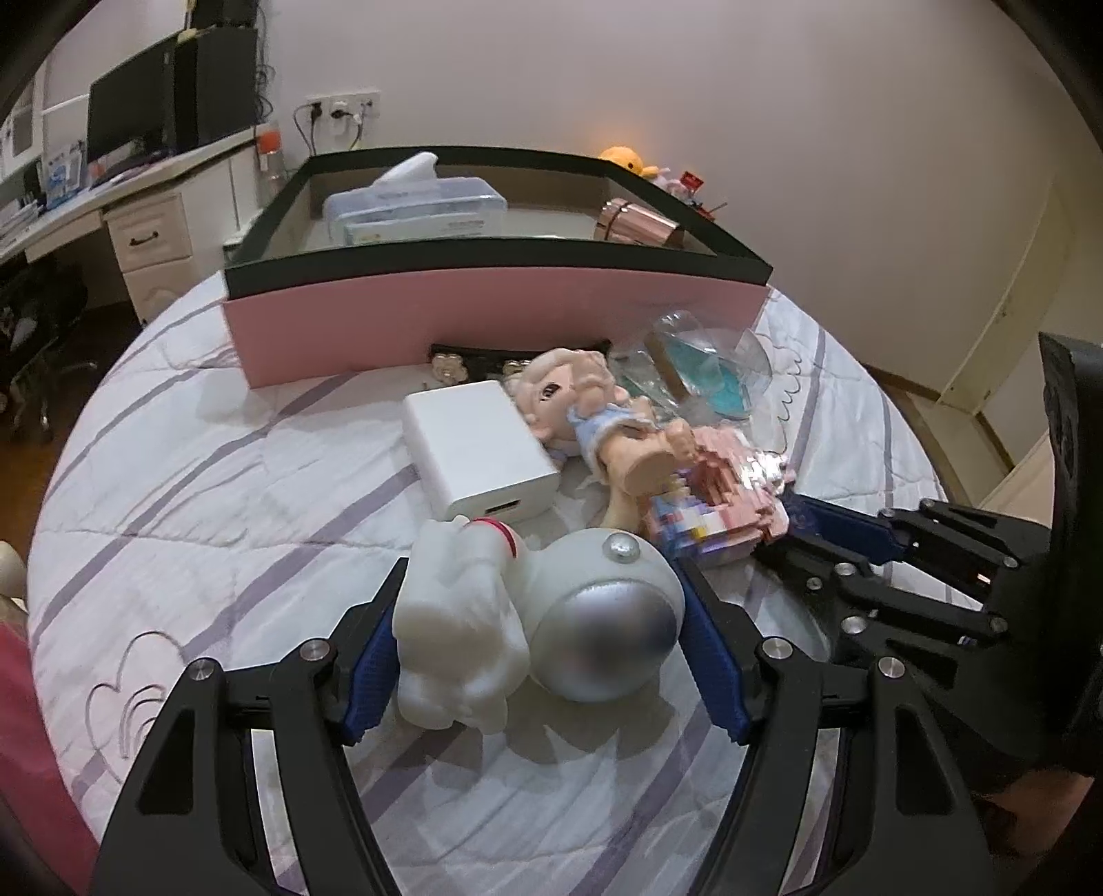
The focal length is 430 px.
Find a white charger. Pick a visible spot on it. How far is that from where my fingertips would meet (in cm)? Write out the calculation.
Where the fingertips would meet: pixel (540, 563), depth ≈ 13.1 cm
White charger: pixel (480, 462), depth ≈ 13.1 cm
Ahead = object depth - fingertip depth = 13.1 - 13.1 = 0.0 cm
Right of the fingertips ≈ -1.8 cm
Down from the fingertips ≈ -3.2 cm
Distance = √(ahead² + right² + down²) = √(0.0² + (-1.8)² + (-3.2)²) = 3.7 cm
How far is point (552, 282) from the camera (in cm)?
17.4
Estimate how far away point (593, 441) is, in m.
0.134
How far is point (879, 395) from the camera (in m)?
0.254
